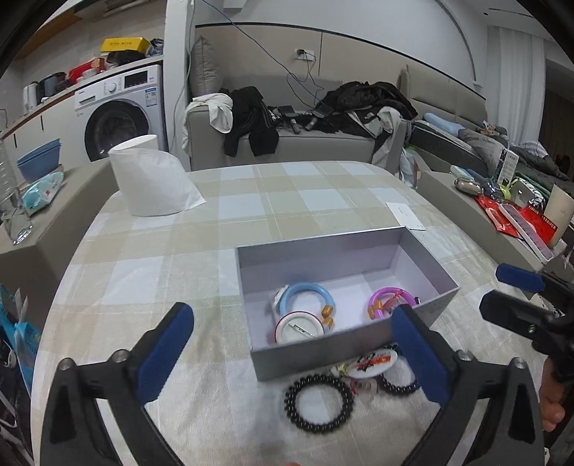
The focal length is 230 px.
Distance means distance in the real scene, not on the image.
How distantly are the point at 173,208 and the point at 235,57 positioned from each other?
1.64 meters

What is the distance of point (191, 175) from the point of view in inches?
18.47

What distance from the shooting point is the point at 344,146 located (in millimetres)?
1254

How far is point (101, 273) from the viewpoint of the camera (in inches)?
9.04

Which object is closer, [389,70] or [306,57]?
[306,57]

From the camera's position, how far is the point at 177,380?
0.481ft

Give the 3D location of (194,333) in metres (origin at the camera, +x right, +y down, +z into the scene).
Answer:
(-0.085, 0.091, 0.186)

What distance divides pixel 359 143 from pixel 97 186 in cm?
131.1

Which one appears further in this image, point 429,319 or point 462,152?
point 462,152

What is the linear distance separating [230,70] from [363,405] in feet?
6.26

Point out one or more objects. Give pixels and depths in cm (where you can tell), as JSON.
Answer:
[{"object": "pink bracelet", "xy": [391, 301]}, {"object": "blue bracelet", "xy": [308, 296]}, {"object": "grey box", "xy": [351, 286], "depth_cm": 24.1}, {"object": "counter", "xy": [254, 196], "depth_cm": 40.1}, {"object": "round white badge", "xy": [299, 326], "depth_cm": 18.7}]

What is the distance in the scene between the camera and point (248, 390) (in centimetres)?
14.8

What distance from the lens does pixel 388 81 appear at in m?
1.70

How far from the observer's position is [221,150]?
3.604 feet

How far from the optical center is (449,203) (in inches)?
15.57

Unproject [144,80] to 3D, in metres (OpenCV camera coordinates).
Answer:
(-0.779, -0.843, 0.887)

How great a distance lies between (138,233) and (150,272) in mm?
95
